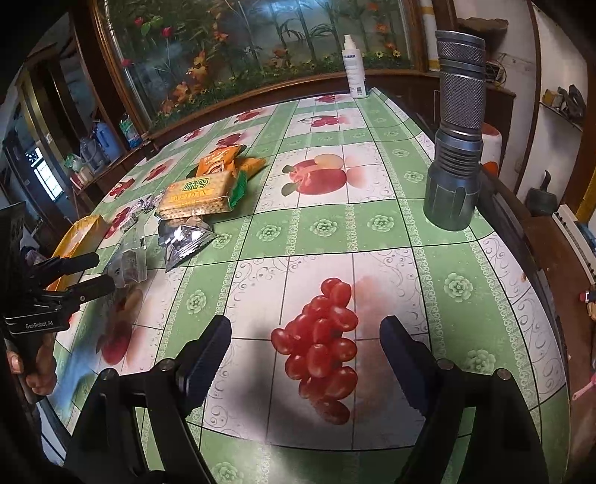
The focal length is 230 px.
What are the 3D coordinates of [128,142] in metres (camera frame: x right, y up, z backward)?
(-1.294, 0.843, -1.157)

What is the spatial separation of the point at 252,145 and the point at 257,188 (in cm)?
15.8

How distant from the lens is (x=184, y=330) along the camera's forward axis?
15.9cm

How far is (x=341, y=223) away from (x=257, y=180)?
139 mm

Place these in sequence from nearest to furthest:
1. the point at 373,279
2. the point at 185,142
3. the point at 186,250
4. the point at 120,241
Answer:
the point at 373,279
the point at 186,250
the point at 120,241
the point at 185,142

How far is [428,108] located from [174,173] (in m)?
1.34

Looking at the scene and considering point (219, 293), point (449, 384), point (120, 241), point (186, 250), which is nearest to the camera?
point (449, 384)

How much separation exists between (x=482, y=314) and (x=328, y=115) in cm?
42.1

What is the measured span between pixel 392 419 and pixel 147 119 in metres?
1.85

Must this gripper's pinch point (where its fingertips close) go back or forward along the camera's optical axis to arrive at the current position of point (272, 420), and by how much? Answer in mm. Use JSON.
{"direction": "back", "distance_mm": 22}

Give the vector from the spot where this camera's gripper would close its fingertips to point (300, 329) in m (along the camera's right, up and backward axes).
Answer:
(-0.004, -0.010, -0.012)

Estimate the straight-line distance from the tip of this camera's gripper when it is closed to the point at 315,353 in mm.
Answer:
23

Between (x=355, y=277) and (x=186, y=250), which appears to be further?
(x=186, y=250)

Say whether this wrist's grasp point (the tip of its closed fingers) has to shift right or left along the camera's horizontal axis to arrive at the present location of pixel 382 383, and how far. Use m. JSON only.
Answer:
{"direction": "right", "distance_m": 0.043}

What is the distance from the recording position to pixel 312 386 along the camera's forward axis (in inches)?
4.61

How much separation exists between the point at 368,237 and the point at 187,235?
0.17 metres

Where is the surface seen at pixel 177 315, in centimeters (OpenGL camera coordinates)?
(-10.7, -5.0, -16.9)

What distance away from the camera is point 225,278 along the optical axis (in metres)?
0.18

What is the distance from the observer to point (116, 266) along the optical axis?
0.18 metres

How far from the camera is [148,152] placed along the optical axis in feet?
1.90

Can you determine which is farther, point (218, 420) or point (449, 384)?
point (218, 420)

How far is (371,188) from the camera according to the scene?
21.5cm

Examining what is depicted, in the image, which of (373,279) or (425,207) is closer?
(373,279)

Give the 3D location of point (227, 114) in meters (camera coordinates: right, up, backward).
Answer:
(-0.444, 0.822, -1.091)

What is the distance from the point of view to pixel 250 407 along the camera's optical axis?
114 mm

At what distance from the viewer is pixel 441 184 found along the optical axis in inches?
5.51

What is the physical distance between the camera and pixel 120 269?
0.576 feet
